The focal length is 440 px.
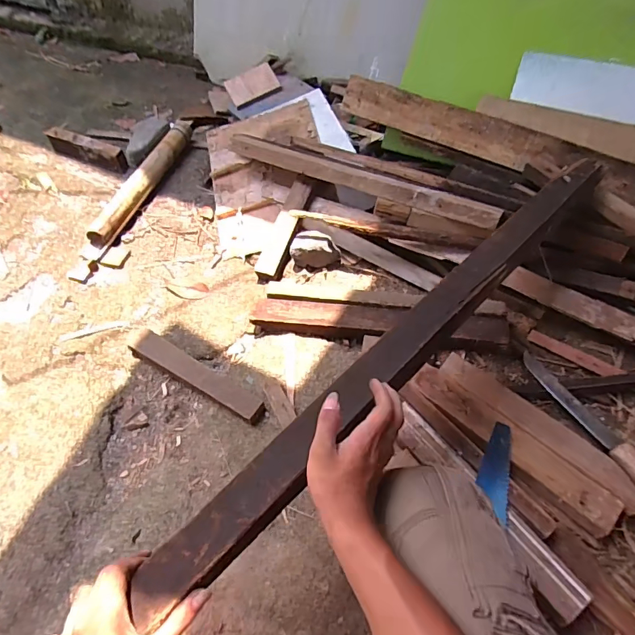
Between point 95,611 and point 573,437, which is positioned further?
point 573,437

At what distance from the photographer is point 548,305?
3.130 feet

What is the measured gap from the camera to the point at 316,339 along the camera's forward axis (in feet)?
3.203

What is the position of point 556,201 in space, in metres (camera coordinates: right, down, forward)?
(0.445, -0.215, 0.815)

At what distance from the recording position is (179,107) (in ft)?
5.312

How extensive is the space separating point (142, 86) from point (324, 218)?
3.953 ft

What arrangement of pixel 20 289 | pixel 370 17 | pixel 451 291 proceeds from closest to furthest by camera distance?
pixel 451 291
pixel 20 289
pixel 370 17

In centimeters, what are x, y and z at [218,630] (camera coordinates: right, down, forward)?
(-14.7, 46.6, 65.2)

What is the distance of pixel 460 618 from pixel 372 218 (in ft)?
2.857

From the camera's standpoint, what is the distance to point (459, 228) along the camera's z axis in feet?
3.253

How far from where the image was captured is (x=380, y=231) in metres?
1.006

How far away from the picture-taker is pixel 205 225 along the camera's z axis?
4.016 feet

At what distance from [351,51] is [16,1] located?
1.750 m

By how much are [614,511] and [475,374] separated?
12.05 inches

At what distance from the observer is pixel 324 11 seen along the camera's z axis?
1455mm

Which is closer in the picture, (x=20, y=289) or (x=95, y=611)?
(x=95, y=611)

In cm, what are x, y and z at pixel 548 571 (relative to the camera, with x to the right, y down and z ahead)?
(34.8, 38.3, 66.1)

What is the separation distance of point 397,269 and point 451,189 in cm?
23.1

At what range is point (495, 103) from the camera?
115.6cm

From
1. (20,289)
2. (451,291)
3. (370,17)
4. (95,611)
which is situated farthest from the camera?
(370,17)

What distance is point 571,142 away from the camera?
1057mm

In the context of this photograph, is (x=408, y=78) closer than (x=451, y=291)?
No

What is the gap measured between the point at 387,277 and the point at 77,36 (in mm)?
1973
